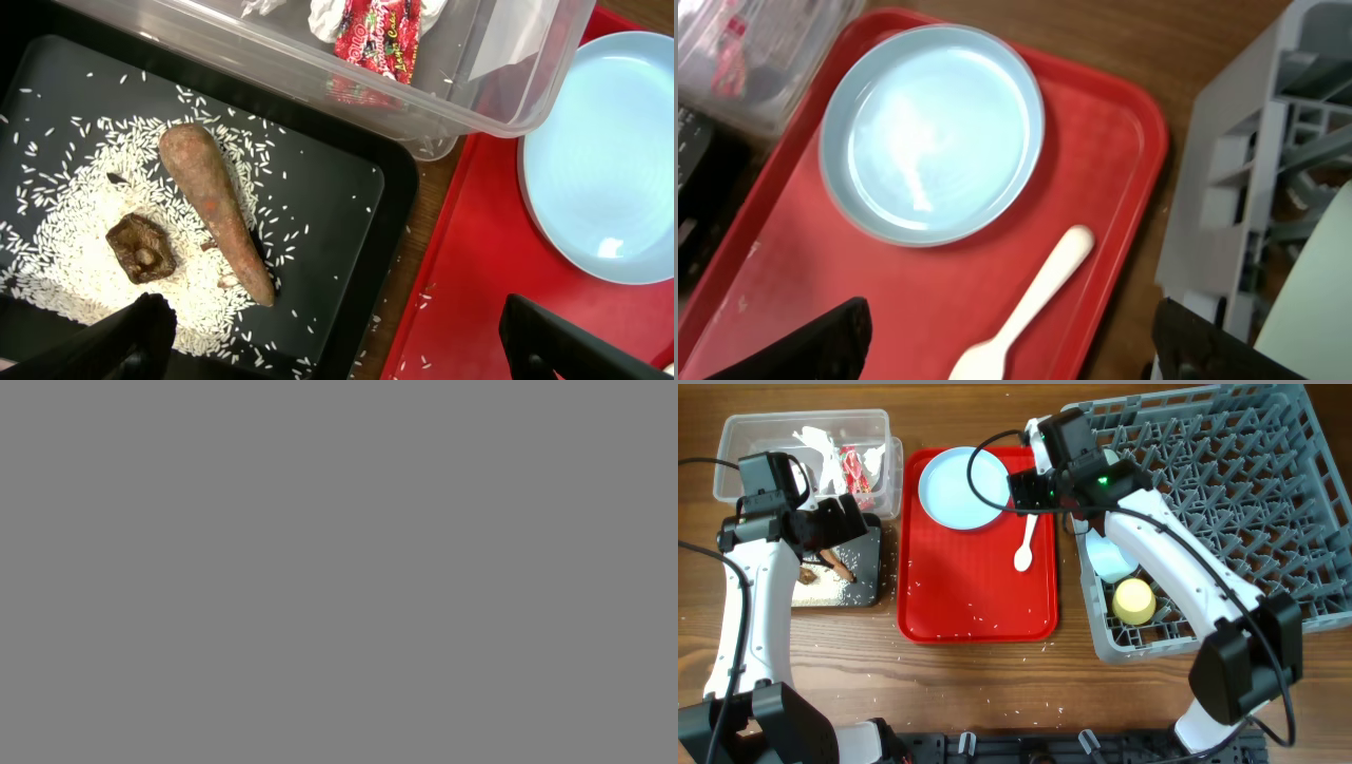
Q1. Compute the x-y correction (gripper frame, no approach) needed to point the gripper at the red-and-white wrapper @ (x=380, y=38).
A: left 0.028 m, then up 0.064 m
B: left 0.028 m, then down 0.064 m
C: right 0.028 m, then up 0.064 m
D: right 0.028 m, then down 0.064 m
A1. C

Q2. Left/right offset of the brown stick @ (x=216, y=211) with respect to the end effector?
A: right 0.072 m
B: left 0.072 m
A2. B

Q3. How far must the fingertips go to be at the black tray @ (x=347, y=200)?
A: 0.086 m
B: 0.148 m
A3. B

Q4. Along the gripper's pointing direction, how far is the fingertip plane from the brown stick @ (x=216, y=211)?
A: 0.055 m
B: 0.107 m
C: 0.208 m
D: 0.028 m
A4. B

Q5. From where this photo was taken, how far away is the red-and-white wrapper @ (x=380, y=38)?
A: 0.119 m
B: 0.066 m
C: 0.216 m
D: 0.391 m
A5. C

